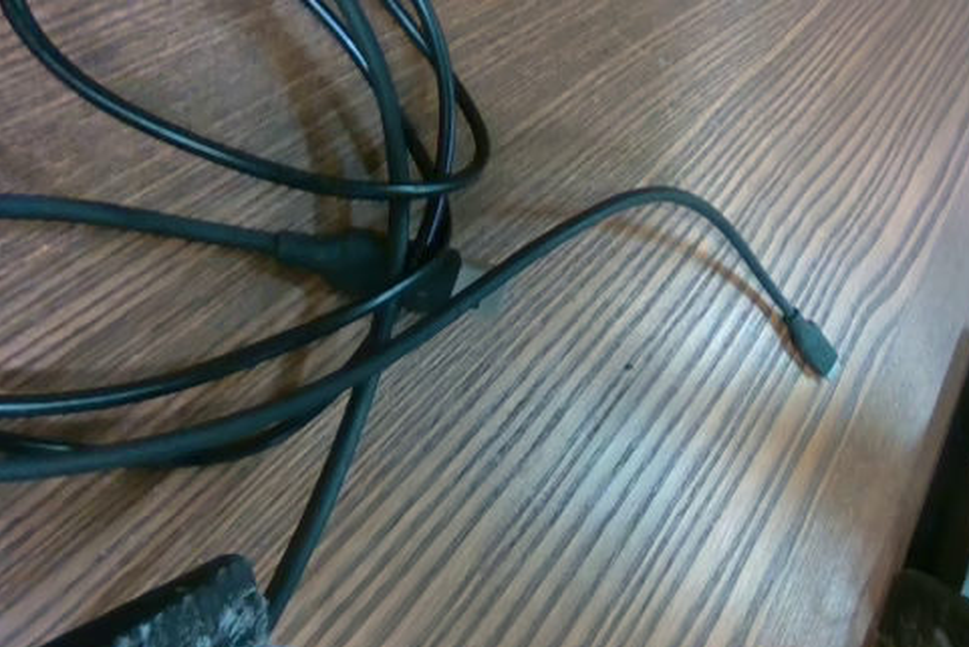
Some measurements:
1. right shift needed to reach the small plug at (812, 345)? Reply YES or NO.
YES
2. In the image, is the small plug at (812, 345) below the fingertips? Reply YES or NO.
NO
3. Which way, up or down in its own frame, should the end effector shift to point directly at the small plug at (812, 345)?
down
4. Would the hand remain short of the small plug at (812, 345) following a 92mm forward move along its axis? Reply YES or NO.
YES
